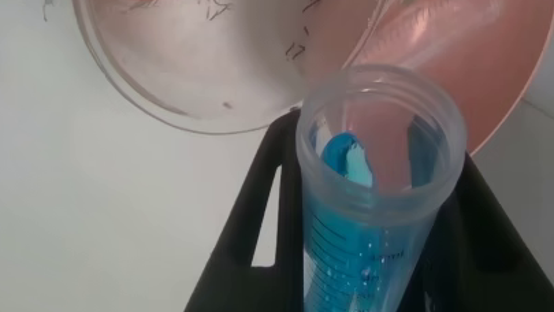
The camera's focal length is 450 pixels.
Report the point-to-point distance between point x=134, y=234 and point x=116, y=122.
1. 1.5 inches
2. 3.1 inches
2. 3.1 inches
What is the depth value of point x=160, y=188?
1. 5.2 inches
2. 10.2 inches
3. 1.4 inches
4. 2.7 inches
2. 10.2 inches
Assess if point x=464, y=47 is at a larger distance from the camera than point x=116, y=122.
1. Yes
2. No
1. Yes
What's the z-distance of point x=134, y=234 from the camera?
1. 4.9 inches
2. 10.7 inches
2. 10.7 inches
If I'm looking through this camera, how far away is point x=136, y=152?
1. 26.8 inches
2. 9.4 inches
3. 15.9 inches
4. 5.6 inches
2. 9.4 inches
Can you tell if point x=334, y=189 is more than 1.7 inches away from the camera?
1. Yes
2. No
1. Yes
